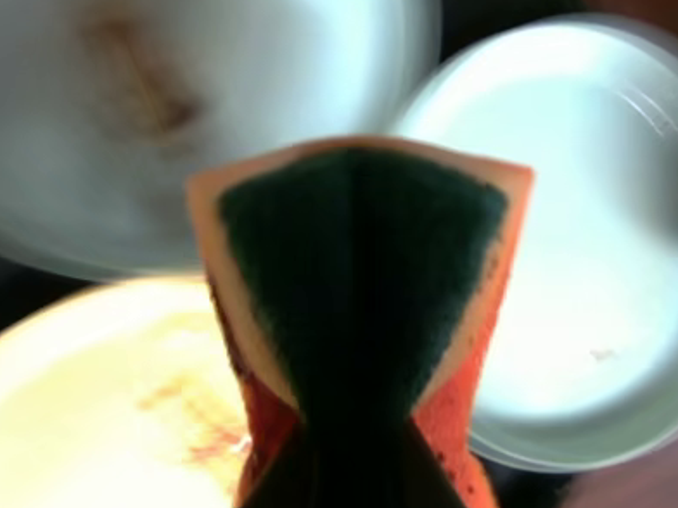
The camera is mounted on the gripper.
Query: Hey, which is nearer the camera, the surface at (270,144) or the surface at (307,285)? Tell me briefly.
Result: Pretty sure it's the surface at (307,285).
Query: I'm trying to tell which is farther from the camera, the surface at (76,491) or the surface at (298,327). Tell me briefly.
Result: Farther: the surface at (76,491)
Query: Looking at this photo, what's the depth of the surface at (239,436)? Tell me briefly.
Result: The surface at (239,436) sits about 19.7 centimeters away.
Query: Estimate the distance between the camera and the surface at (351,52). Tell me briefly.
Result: Approximately 21.5 centimeters.
